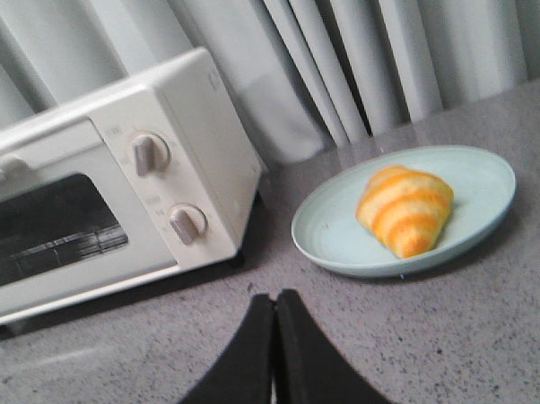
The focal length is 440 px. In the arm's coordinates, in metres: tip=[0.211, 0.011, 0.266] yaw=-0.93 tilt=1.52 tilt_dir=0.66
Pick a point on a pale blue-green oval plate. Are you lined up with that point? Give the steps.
Pale blue-green oval plate: at (329, 235)
Where the gripper would land, going straight down: below the picture
Gap right in the picture ≈ -0.002 m
Gap up in the picture ≈ 0.293 m
Picture right, in the arm's axes = (cos(yaw), sin(yaw)) = (cos(-0.93), sin(-0.93)) = (0.598, -0.802)
Picture up, in the arm's axes = (-sin(yaw), cos(yaw)) = (0.802, 0.598)
Move = gap right * picture right + gap up * picture up = -0.002 * (0.598, -0.802) + 0.293 * (0.802, 0.598) = (0.234, 0.177) m
New position = tip + move = (0.211, 0.011) + (0.234, 0.177) = (0.445, 0.188) m
Length of the move = sqrt(0.234^2 + 0.177^2) = 0.293 m
Lined up (within 0.02 m)? 0.293 >= 0.02, so no
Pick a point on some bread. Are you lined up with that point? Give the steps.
Bread: at (405, 206)
Where the gripper would land, going straight down: below the picture
Gap right in the picture ≈ 0.069 m
Gap up in the picture ≈ 0.233 m
Picture right, in the arm's axes = (cos(yaw), sin(yaw)) = (cos(-0.93), sin(-0.93)) = (0.598, -0.802)
Picture up, in the arm's axes = (-sin(yaw), cos(yaw)) = (0.802, 0.598)
Move = gap right * picture right + gap up * picture up = 0.069 * (0.598, -0.802) + 0.233 * (0.802, 0.598) = (0.228, 0.084) m
New position = tip + move = (0.211, 0.011) + (0.228, 0.084) = (0.439, 0.095) m
Length of the move = sqrt(0.228^2 + 0.084^2) = 0.243 m
Lined up (within 0.02 m)? 0.243 >= 0.02, so no
